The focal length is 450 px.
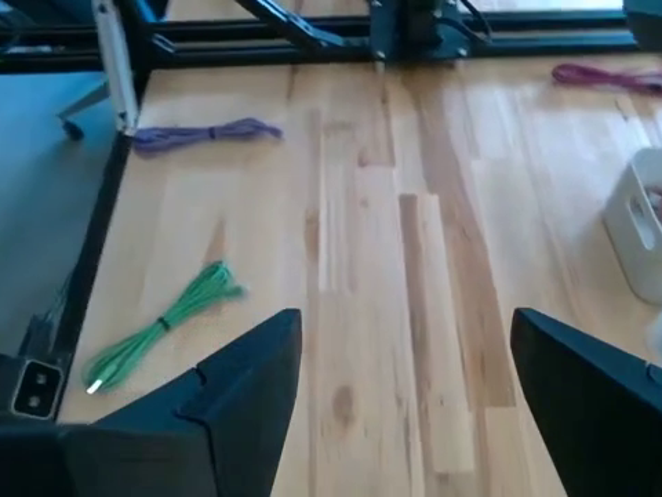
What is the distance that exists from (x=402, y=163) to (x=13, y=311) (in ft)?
4.481

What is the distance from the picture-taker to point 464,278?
439mm

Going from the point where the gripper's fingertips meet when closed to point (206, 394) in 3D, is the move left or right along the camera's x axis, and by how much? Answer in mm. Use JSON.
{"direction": "left", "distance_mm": 39}

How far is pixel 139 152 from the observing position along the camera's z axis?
0.553m

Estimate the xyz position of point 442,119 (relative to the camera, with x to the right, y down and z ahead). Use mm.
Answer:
(139, -161, 546)

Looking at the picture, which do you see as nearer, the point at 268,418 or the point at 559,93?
the point at 268,418

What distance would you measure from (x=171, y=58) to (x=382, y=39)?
281 mm

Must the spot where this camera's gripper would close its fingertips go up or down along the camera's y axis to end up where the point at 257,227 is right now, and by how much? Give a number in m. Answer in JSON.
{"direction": "up", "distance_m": 0.041}

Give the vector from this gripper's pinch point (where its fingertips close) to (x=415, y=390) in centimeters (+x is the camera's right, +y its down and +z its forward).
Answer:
(5.5, 10.7, 28.3)

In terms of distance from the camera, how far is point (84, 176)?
1.621 metres

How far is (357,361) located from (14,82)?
2.111 m

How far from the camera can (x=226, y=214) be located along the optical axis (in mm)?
499

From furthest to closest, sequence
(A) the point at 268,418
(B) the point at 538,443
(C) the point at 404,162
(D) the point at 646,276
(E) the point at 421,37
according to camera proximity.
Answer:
1. (E) the point at 421,37
2. (C) the point at 404,162
3. (D) the point at 646,276
4. (B) the point at 538,443
5. (A) the point at 268,418

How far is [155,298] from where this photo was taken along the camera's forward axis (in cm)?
45.6

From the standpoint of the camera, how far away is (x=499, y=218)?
47.0 cm

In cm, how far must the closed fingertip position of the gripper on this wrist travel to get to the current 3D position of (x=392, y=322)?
32.2

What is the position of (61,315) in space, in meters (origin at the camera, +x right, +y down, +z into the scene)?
(-0.254, 0.063, 0.445)

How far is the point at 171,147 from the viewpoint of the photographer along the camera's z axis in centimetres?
55.2

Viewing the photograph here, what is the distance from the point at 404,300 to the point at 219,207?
8.94 inches

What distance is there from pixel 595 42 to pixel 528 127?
18.3 cm

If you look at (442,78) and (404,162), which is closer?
(404,162)

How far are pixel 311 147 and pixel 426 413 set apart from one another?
0.325 meters

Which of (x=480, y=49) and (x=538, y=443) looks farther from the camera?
(x=480, y=49)

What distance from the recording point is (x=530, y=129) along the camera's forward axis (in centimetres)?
52.9

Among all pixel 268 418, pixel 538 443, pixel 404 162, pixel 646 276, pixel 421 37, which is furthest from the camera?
pixel 421 37

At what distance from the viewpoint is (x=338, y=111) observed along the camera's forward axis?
1.848ft

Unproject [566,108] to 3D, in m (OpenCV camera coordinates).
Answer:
(0.299, -0.179, 0.541)
